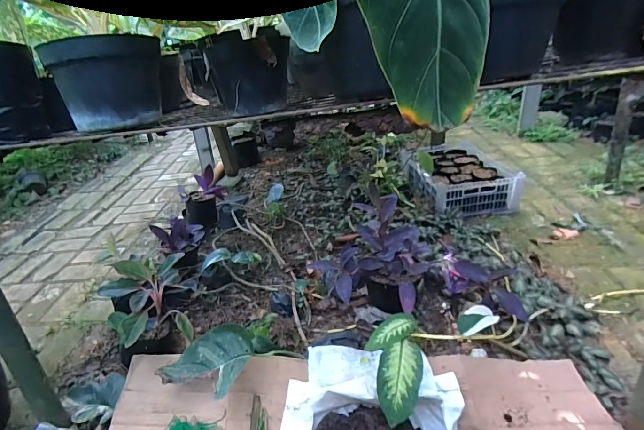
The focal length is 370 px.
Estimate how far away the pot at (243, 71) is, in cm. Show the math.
Opposite edges: (198, 47), (289, 47)
Physical size ≈ 13.6 cm
Size in pixels = 289 - 198 = 91 px
Depth = focal length * physical size / size in pixels = 370 * 13.6 / 91 = 55.3 cm
